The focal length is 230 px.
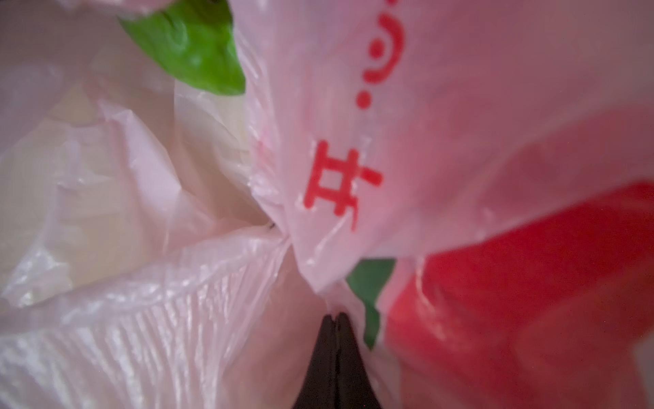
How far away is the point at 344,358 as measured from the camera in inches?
2.79

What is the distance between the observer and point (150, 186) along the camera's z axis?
0.341ft

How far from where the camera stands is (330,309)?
0.099 m

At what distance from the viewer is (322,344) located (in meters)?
0.076

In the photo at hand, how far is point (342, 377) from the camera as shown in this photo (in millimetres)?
65

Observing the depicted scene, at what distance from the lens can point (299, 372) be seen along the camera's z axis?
0.101 meters

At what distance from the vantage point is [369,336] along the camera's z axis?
0.312ft

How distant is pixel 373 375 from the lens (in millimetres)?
93

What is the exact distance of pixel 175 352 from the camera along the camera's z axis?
79mm
